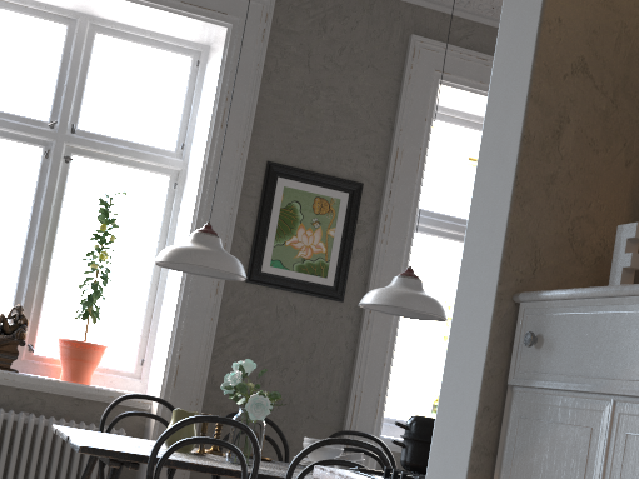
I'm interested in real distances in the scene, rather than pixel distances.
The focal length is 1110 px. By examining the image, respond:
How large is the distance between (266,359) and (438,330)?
485 cm

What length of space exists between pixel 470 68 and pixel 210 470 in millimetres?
2870

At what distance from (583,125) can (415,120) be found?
142 inches

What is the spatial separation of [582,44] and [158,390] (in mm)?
3540

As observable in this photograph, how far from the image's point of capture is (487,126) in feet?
7.60

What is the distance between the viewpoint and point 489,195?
2.24m

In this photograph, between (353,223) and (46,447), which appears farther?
(353,223)

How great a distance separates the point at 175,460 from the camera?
3.93 metres

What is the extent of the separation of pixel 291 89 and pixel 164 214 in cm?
92

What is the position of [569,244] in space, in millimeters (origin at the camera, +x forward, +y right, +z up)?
(2178, 481, -11)

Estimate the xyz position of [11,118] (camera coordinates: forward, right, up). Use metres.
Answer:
(5.53, -1.55, 0.61)

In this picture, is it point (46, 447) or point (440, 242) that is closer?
point (46, 447)

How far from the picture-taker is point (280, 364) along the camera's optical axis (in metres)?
5.48

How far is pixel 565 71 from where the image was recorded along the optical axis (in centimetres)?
220

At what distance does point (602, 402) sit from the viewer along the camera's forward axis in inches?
71.0

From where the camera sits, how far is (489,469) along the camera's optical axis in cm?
208

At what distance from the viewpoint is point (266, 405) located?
165 inches

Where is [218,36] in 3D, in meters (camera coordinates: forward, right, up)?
(5.70, -0.52, 1.03)

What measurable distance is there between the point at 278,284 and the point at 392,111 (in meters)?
1.09

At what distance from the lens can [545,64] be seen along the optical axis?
7.19 feet

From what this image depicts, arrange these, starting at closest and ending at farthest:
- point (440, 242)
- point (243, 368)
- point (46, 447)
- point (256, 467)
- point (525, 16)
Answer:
point (525, 16)
point (256, 467)
point (243, 368)
point (46, 447)
point (440, 242)

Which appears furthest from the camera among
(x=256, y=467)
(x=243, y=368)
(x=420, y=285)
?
(x=420, y=285)

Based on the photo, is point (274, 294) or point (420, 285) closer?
point (420, 285)
